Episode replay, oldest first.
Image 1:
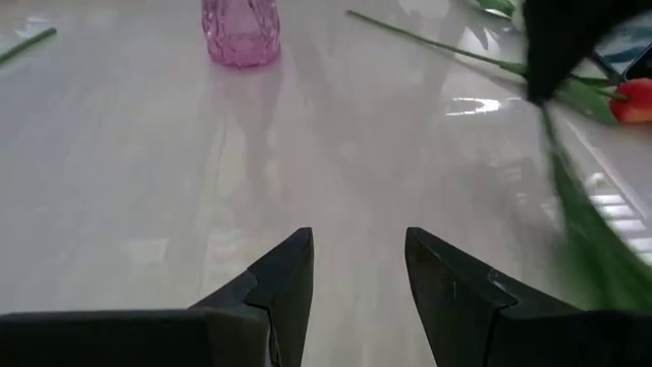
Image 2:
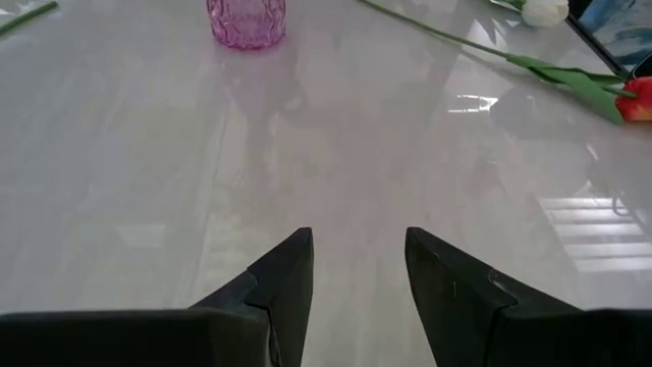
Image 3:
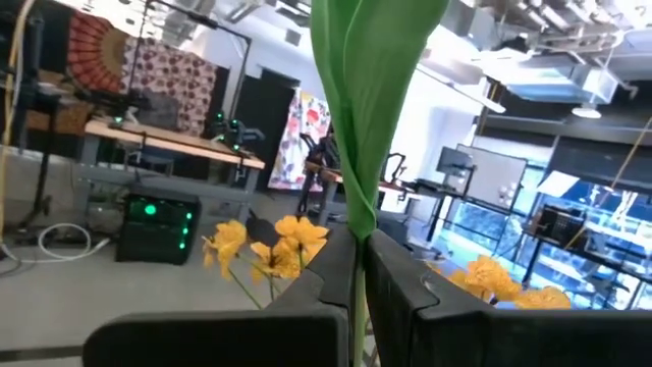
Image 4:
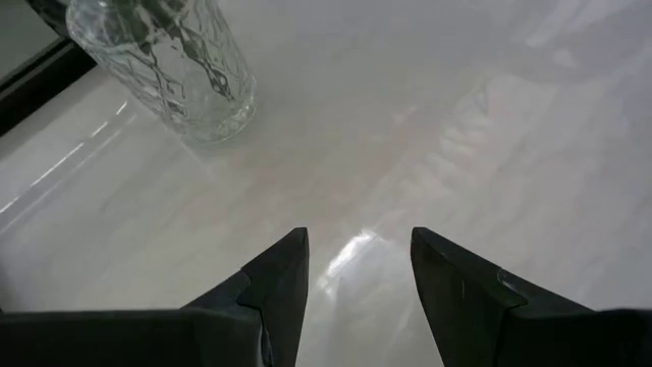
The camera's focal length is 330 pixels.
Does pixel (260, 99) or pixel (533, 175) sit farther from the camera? pixel (260, 99)
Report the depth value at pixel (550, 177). 17.4 centimeters
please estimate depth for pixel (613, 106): 18.4 centimeters
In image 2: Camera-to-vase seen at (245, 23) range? 27.0 centimeters
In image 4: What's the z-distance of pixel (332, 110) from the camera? 20.7 centimeters
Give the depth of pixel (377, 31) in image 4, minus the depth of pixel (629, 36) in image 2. -170.3 centimeters
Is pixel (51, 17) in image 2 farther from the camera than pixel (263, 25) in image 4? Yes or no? yes
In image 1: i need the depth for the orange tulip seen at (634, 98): 27.2 centimeters
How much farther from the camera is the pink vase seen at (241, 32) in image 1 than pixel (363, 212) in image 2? 6.8 centimeters
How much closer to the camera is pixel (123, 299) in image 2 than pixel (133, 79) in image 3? 263.5 centimeters
